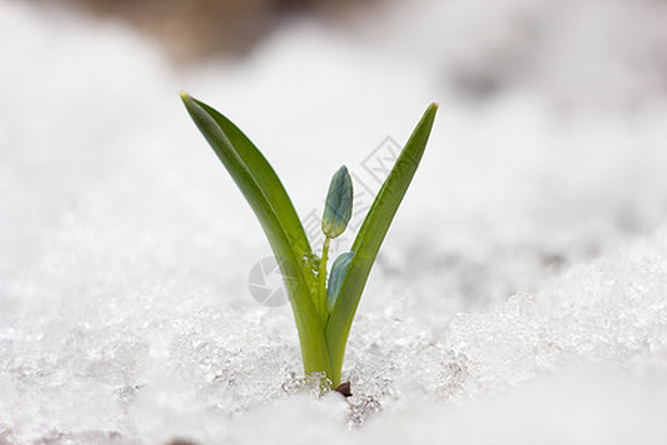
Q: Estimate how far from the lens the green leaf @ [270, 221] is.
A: approx. 21.1cm
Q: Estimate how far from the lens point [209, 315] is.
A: approx. 24.8cm
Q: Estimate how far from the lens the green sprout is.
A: approx. 22.2cm
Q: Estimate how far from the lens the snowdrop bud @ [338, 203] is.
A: approx. 21.7cm
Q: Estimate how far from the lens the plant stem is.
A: approx. 22.2cm
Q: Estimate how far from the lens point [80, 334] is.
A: approx. 25.0cm
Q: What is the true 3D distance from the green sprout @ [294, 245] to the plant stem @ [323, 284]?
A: approx. 1.1cm
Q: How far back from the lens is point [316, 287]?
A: approx. 22.2cm
